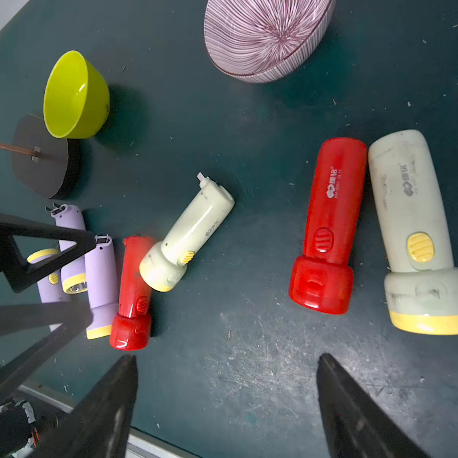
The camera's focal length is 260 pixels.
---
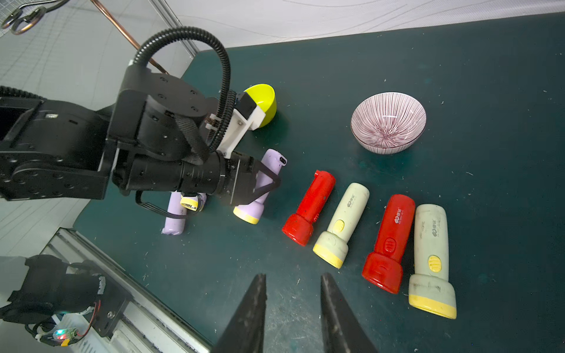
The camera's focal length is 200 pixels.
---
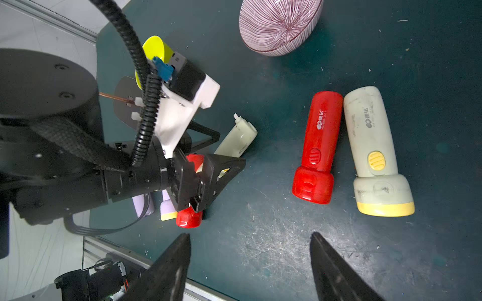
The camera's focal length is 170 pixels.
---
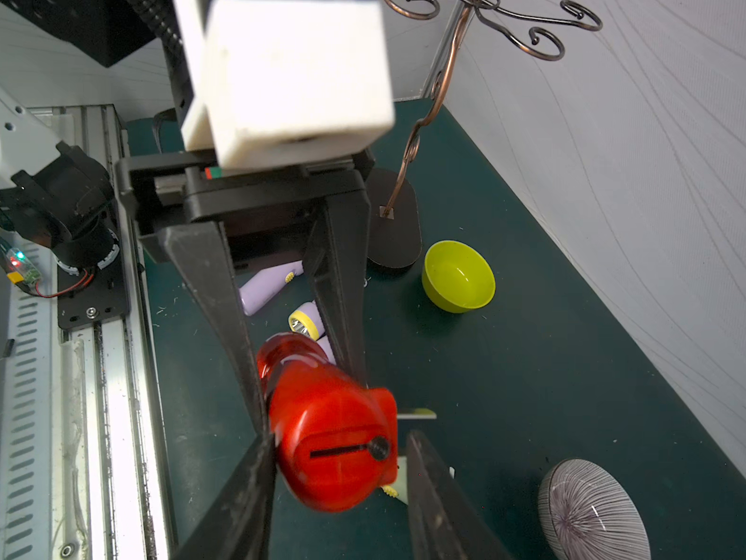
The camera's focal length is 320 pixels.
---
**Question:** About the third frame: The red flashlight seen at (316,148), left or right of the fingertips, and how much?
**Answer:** 3.1 inches to the right.

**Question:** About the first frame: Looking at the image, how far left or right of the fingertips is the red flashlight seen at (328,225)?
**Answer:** It comes to 3.0 inches to the right.

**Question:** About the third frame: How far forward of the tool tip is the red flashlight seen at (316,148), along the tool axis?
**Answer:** 4.3 inches from the fingertips.

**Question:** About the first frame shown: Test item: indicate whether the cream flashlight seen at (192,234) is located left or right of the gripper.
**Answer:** From what I can see, left.

